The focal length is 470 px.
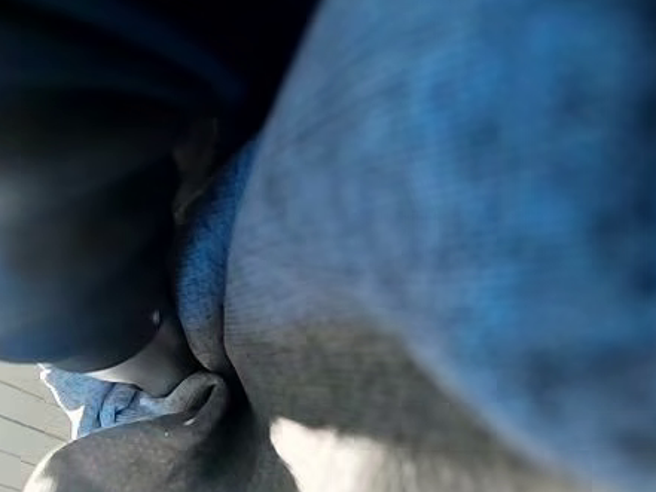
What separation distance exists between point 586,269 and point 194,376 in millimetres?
67

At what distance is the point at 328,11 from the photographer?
6.8cm

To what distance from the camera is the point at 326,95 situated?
7.4 cm

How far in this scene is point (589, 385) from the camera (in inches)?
2.66

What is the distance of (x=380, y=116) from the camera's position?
7.1 centimetres

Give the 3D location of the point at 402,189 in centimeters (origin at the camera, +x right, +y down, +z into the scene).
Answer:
(1.1, -0.8, 7.4)

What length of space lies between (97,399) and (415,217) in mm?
88

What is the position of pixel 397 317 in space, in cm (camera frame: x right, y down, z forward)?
(1.0, 1.0, 6.5)

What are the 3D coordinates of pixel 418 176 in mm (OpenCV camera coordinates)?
(11, -8, 61)

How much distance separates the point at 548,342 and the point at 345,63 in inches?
1.82

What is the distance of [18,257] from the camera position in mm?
67

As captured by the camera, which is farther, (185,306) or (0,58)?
(185,306)

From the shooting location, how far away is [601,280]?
65 mm

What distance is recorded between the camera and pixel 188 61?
6.7 cm

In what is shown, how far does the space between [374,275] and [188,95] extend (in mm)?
38

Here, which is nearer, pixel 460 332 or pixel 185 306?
pixel 460 332

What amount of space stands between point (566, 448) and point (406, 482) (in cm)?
2.3

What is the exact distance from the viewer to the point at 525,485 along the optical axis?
0.058m

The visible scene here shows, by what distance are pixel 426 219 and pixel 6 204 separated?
5.7 centimetres

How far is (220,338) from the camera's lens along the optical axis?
7.9 centimetres
